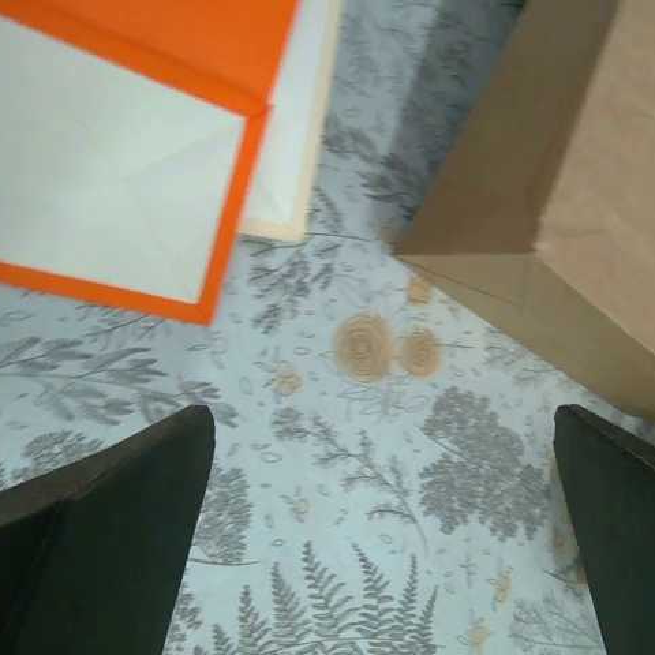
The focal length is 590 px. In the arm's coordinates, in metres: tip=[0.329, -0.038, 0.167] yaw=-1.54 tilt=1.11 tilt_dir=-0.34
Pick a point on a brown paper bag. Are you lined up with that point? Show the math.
Brown paper bag: pixel (631, 224)
Spot straight below the gripper: (188, 403)
Offset right in the picture: about 0.177 m
Offset up in the picture: about 0.089 m
Picture right, in the arm's axes = (cos(yaw), sin(yaw)) = (cos(-1.54), sin(-1.54)) = (0.031, -1.000)
Picture up, in the arm's axes = (-sin(yaw), cos(yaw)) = (1.000, 0.031)
Move = offset right * picture right + offset up * picture up = 0.177 * (0.031, -1.000) + 0.089 * (1.000, 0.031) = (0.094, -0.174) m
Goal = tip + move = (0.329, -0.038) + (0.094, -0.174) = (0.423, -0.212) m
Distance to move = sqrt(0.094^2 + (-0.174)^2) = 0.198 m
Lined up (within 0.02 m)? 0.198 >= 0.02, so no
